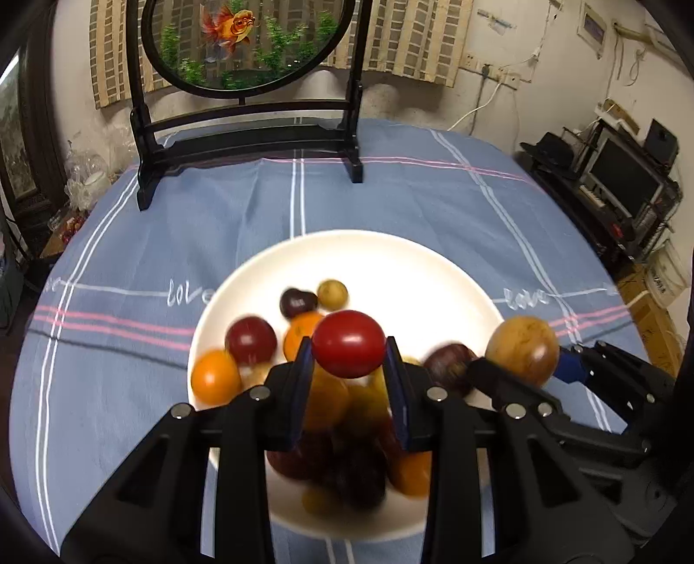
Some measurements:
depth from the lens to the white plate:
243 mm
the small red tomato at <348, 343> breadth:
30 mm
